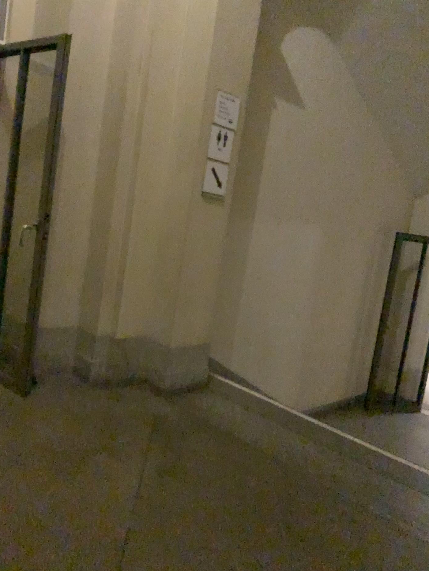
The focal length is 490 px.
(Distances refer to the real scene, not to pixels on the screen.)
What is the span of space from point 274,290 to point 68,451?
266cm

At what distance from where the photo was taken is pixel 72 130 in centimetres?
319

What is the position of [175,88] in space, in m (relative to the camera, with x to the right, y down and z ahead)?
(-0.25, -1.28, 3.20)

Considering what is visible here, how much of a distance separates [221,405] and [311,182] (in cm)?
243

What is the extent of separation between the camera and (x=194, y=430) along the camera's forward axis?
2836 millimetres

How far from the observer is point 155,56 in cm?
314

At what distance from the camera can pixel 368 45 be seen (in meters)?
4.50

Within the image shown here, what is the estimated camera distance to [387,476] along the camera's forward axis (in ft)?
8.77

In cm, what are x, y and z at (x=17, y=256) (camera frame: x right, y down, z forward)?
(-127, -19, 318)

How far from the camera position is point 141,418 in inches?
113

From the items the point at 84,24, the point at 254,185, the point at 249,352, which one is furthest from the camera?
the point at 249,352

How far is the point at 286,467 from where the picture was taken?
2580 mm

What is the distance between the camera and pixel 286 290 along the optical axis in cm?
474

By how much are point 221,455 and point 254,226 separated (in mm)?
2169

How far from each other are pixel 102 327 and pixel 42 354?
430mm

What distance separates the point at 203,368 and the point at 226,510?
4.97 ft

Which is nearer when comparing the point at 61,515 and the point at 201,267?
the point at 61,515

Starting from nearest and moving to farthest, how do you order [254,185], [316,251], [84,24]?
[84,24]
[254,185]
[316,251]

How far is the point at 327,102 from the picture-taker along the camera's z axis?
4.63 m

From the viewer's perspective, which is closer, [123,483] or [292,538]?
[292,538]

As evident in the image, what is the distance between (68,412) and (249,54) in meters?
2.60

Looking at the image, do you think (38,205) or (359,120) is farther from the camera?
(359,120)

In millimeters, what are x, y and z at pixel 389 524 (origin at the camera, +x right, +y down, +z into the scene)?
(774, 1058, 2206)
